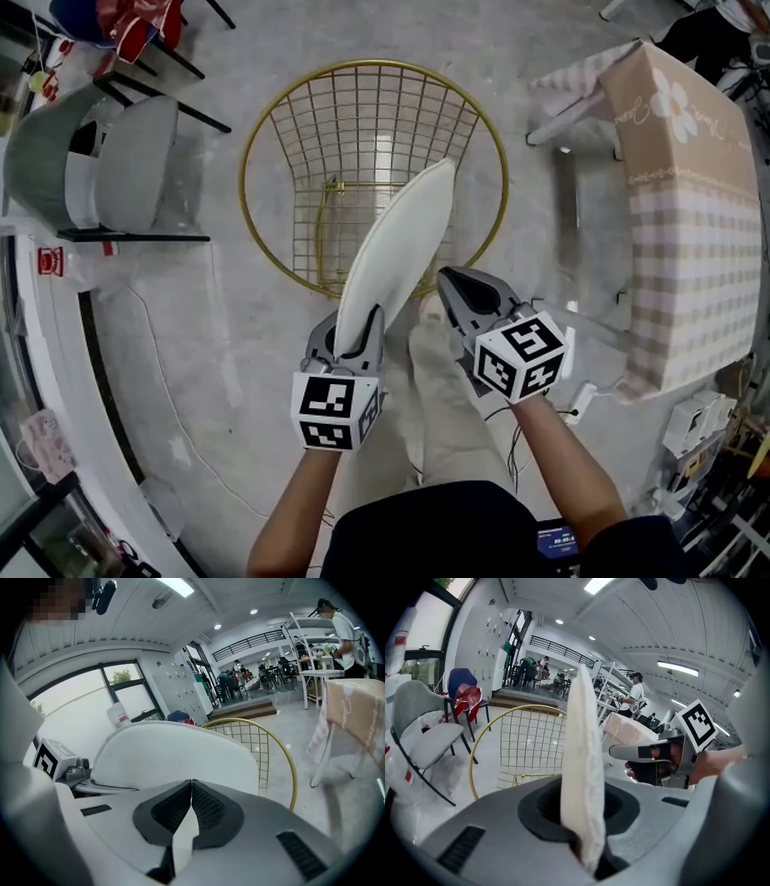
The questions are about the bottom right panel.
- is the spot at pixel (x=632, y=738) nearer to camera compared to the spot at pixel (x=559, y=719)
Reply YES or NO.
- YES
- camera to the spot at pixel (x=619, y=748) distance pls
I need it in meters. Tell me briefly.
- About 0.15 meters from the camera.
- Along the viewing direction, how far away is the spot at pixel (x=643, y=656) in meters? Tell me briefly.
- Its depth is about 2.23 meters.
- How much is the distance from the spot at pixel (x=546, y=715) to the spot at pixel (x=564, y=704) in meters? Tell me briefly.
- Straight line: 0.92 meters.
- Where along the depth axis is the spot at pixel (x=546, y=715), counting from the camera in meters? Tell me briefly.
- It's roughly 2.21 meters from the lens.
- what depth is the spot at pixel (x=541, y=723) at
I need it in meters. Tell me briefly.
- Roughly 1.79 meters from the viewpoint.
- Say the depth of the spot at pixel (x=564, y=704). I need it in meters. Tell me briefly.
- The depth is 2.90 meters.
